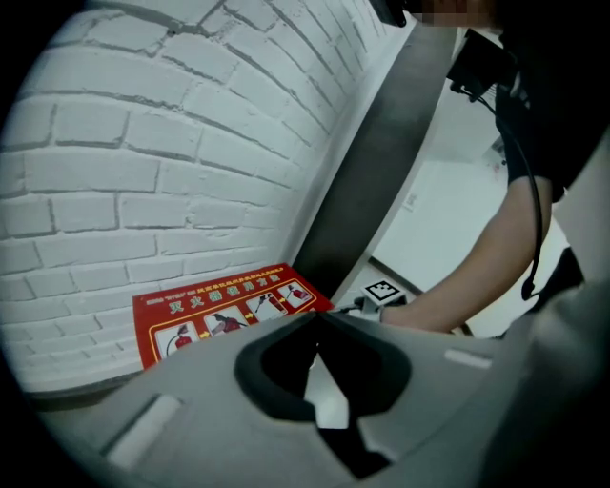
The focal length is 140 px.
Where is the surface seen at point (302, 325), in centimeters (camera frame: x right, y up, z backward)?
(-0.3, -5.4, -8.4)

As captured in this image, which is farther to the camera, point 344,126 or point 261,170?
point 344,126

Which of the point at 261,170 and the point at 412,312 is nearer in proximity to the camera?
the point at 412,312

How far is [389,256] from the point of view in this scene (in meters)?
3.11

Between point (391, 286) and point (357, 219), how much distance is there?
219 millimetres

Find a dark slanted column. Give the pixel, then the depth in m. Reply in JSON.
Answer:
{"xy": [371, 142], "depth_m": 0.370}

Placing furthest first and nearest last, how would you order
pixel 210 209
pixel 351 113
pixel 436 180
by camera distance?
pixel 436 180
pixel 351 113
pixel 210 209

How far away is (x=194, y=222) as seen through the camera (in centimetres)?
23.3

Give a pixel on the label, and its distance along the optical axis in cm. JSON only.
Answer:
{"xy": [223, 309], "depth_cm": 19.5}

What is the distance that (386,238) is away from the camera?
313.7 cm

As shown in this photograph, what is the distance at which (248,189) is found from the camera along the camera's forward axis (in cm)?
28.5

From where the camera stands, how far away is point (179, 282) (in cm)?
25.7

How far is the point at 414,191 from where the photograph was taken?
8.724 ft

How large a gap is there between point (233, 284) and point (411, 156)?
0.54 m

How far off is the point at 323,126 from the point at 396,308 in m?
0.45

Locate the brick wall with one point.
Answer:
(142, 142)

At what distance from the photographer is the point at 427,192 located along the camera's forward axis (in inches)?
97.72

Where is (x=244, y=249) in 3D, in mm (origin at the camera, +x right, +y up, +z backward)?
(-168, -21, -364)

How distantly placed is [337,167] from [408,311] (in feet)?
1.40

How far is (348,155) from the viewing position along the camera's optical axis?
16.16 inches
